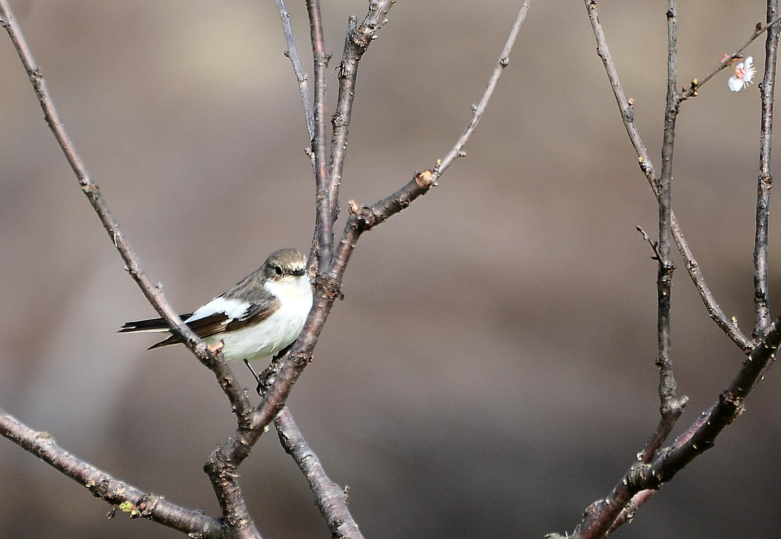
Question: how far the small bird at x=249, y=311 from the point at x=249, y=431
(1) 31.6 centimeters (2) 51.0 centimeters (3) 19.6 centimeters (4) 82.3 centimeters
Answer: (3)

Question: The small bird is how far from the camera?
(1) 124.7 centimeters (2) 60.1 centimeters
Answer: (2)

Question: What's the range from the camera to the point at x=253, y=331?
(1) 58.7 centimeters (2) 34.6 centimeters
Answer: (1)

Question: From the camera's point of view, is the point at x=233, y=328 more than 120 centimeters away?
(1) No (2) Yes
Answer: (1)

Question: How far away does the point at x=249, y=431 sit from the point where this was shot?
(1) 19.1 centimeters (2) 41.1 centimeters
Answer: (2)

